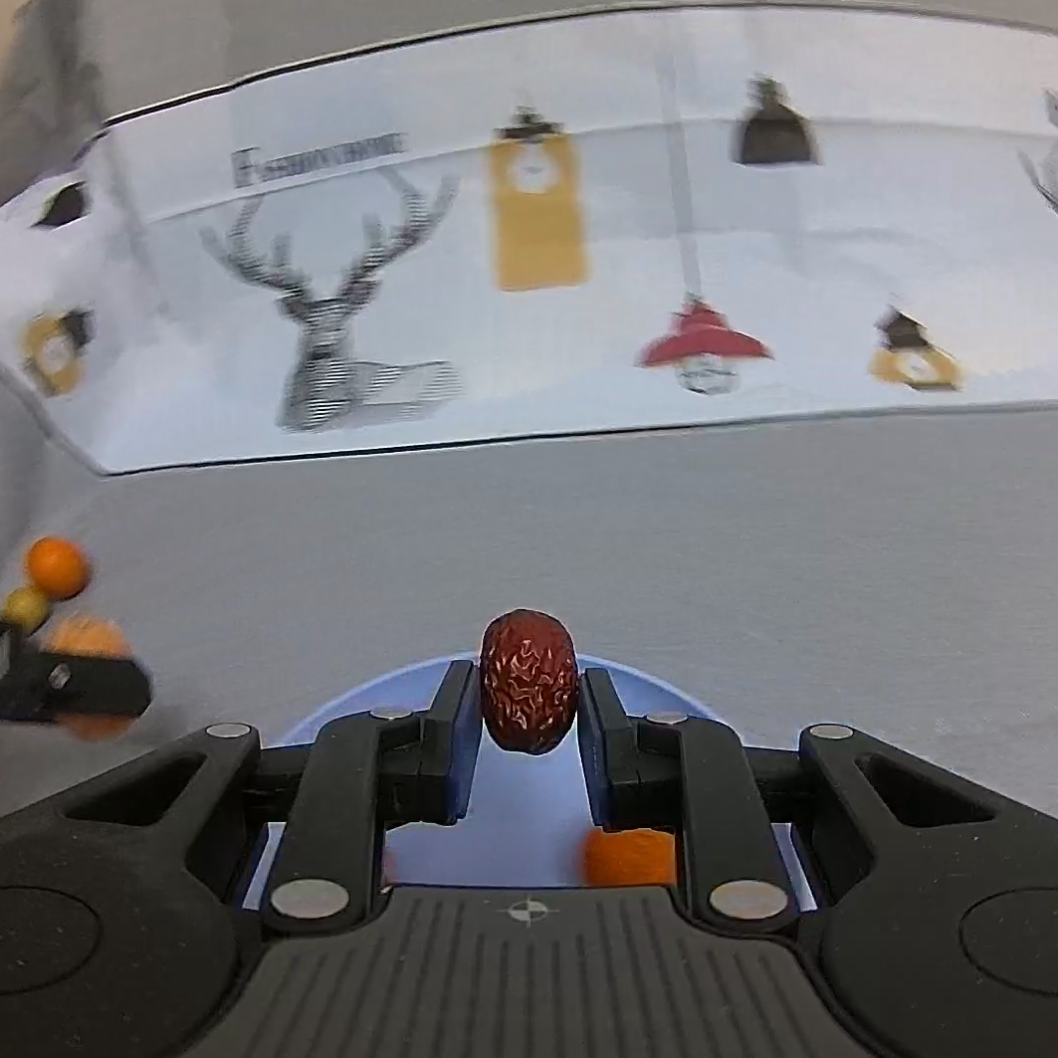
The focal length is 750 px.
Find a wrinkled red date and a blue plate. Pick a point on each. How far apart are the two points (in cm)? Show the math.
Wrinkled red date: at (529, 676), depth ≈ 13.2 cm
Blue plate: at (519, 838), depth ≈ 24.0 cm
Offset across the image ≈ 8.5 cm
Depth offset = 24.0 - 13.2 = 10.8 cm
Distance = √(offset across the image² + depth offset²) = √(8.5² + 10.8²) = 13.7 cm
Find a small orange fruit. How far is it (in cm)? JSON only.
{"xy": [628, 855], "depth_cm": 20.6}
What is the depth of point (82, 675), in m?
0.175
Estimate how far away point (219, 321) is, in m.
0.527
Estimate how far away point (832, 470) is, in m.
0.367
